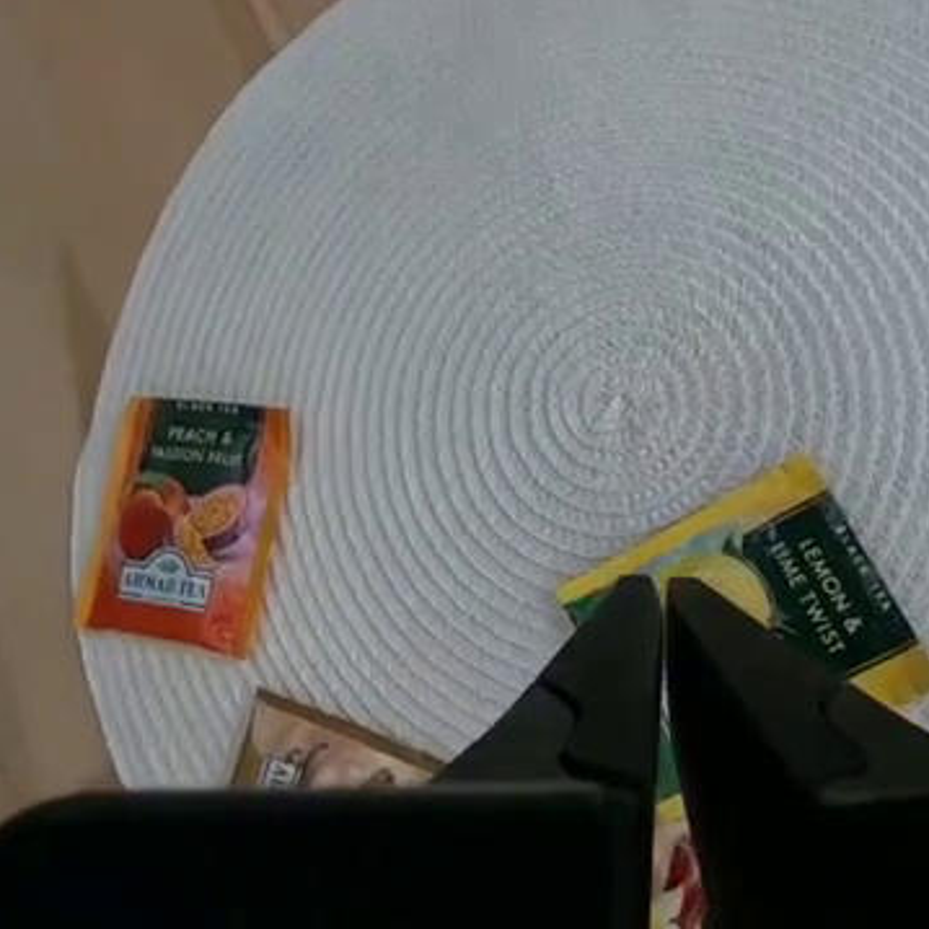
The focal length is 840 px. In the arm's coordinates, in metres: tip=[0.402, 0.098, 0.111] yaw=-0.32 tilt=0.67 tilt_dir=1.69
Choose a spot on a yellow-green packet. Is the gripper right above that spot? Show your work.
Yellow-green packet: at (769, 544)
Spot straight below the gripper: (774, 639)
Error right in the picture ≈ 0.000 m
Error up in the picture ≈ 0.023 m
Picture right, in the arm's axes = (cos(yaw), sin(yaw)) = (cos(-0.32), sin(-0.32)) = (0.949, -0.315)
Picture up, in the arm's axes = (-sin(yaw), cos(yaw)) = (0.315, 0.949)
Move = error right × picture right + error up × picture up = 0.000 × (0.949, -0.315) + 0.023 × (0.315, 0.949) = (0.007, 0.022) m
Goal = tip + move = (0.402, 0.098) + (0.007, 0.022) = (0.409, 0.120) m
Distance to move = √(0.007² + 0.022²) = 0.023 m
Lined up (within 0.02 m)? 0.023 ≥ 0.02, so no
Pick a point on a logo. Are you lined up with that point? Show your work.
Logo: at (159, 580)
Spot straight below the gripper: (774, 639)
Error right in the picture ≈ -0.183 m
Error up in the picture ≈ 0.017 m
Picture right, in the arm's axes = (cos(yaw), sin(yaw)) = (cos(-0.32), sin(-0.32)) = (0.949, -0.315)
Picture up, in the arm's axes = (-sin(yaw), cos(yaw)) = (0.315, 0.949)
Move = error right × picture right + error up × picture up = -0.183 × (0.949, -0.315) + 0.017 × (0.315, 0.949) = (-0.168, 0.074) m
Goal = tip + move = (0.402, 0.098) + (-0.168, 0.074) = (0.234, 0.172) m
Distance to move = √((-0.168)² + 0.074²) = 0.184 m
Lined up (within 0.02 m)? 0.184 ≥ 0.02, so no
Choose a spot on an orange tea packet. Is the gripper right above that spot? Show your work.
Orange tea packet: at (200, 461)
Spot straight below the gripper: (774, 639)
Error right in the picture ≈ -0.172 m
Error up in the picture ≈ 0.055 m
Picture right, in the arm's axes = (cos(yaw), sin(yaw)) = (cos(-0.32), sin(-0.32)) = (0.949, -0.315)
Picture up, in the arm's axes = (-sin(yaw), cos(yaw)) = (0.315, 0.949)
Move = error right × picture right + error up × picture up = -0.172 × (0.949, -0.315) + 0.055 × (0.315, 0.949) = (-0.146, 0.106) m
Goal = tip + move = (0.402, 0.098) + (-0.146, 0.106) = (0.256, 0.204) m
Distance to move = √((-0.146)² + 0.106²) = 0.180 m
Lined up (within 0.02 m)? 0.180 ≥ 0.02, so no
